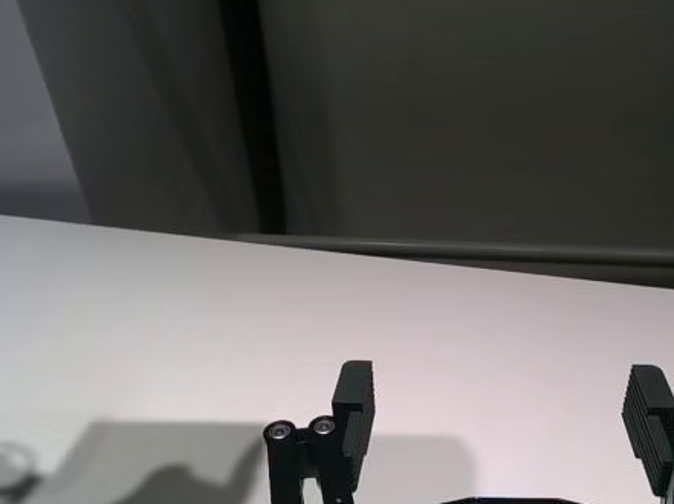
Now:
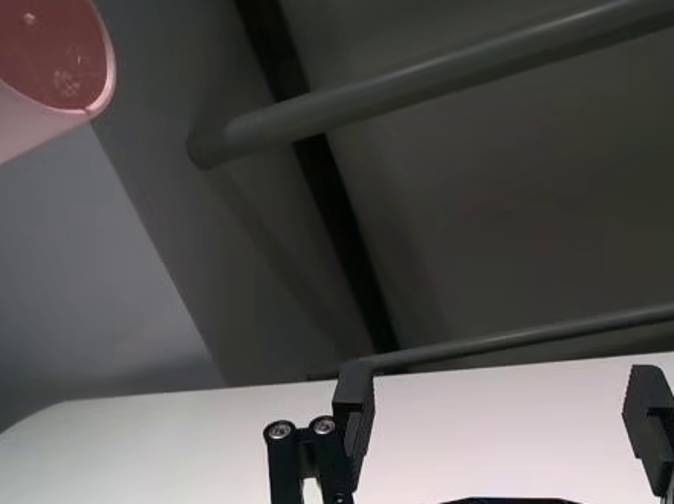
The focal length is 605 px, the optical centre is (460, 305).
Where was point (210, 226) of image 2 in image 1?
[103, 39]
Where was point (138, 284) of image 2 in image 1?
[0, 82]
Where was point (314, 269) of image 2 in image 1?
[213, 126]
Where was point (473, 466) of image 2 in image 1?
[381, 348]
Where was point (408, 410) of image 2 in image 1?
[314, 283]
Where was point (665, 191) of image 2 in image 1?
[593, 135]
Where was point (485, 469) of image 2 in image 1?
[394, 352]
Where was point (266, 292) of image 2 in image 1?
[157, 135]
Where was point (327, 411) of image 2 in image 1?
[221, 270]
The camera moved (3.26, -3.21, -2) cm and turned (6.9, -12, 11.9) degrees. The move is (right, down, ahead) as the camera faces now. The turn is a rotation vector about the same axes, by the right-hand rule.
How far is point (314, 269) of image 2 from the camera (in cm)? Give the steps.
In image 1: (213, 126)
Lens distortion: small
Corrected for the turn = (213, 126) rotated by (-6.9, 12, -11.9) degrees = (333, 248)
Shift in y = 248 - 269 = -21 px
Pixels from centre = 248 - 305 = -57 px
Depth = (focal length * move down - pixels from centre * move ahead) / shift = (605 * (-3.21) - (-57) * (-2)) / (-21) = (-1942.05 - 114) / (-21) = -2056.05 / (-21) = 97.9 cm
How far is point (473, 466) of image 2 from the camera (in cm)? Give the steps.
In image 1: (381, 348)
Lens distortion: small
Corrected for the turn = (381, 348) rotated by (-6.9, 12, -11.9) degrees = (526, 424)
Shift in x = 526 - 473 = 53 px
Pixels from centre = 526 - 460 = 66 px
Depth = (focal length * move right - pixels from centre * move ahead) / shift = (605 * 3.26 - 66 * (-2)) / 53 = (1972.3 - (-132)) / 53 = 2104.3 / 53 = 39.7 cm
